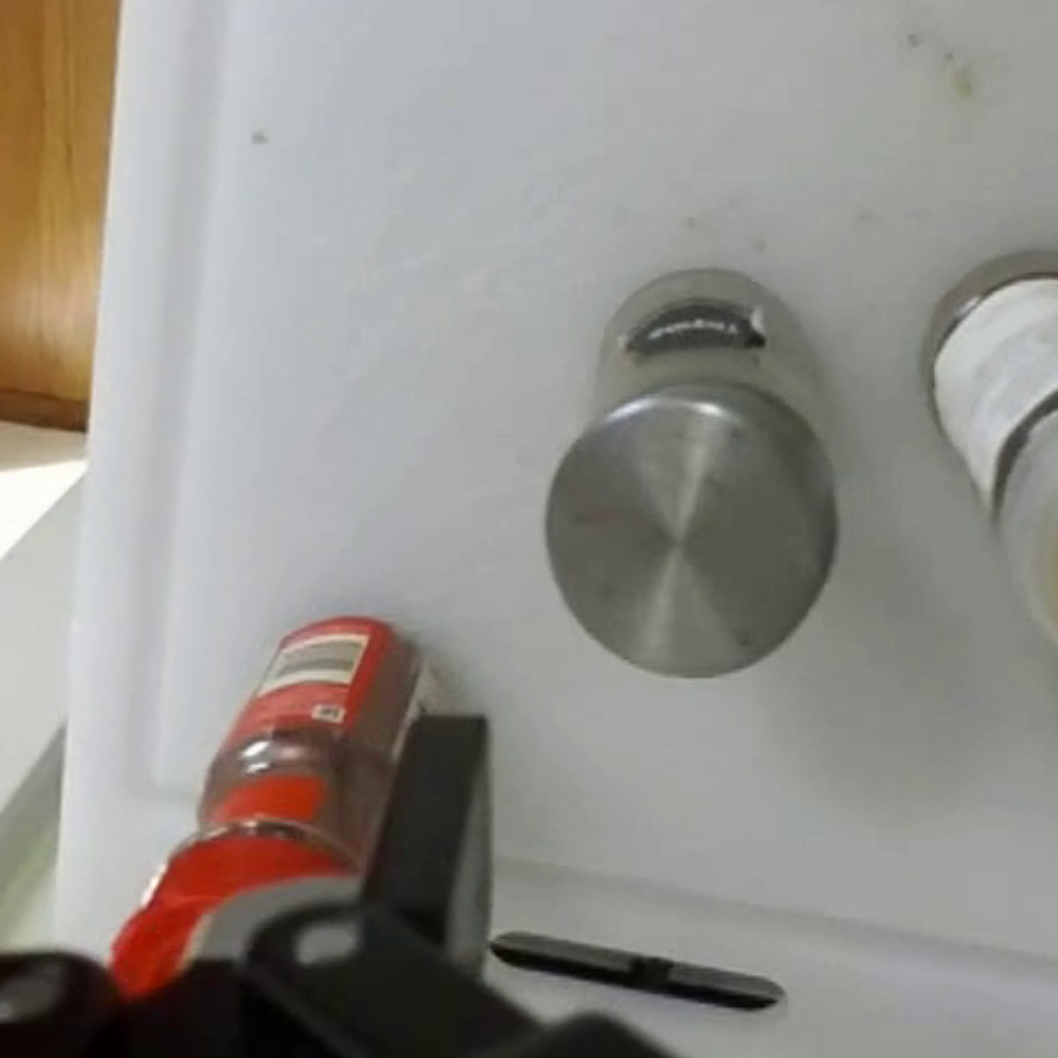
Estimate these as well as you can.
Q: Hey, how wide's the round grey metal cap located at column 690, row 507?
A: 1.7 inches
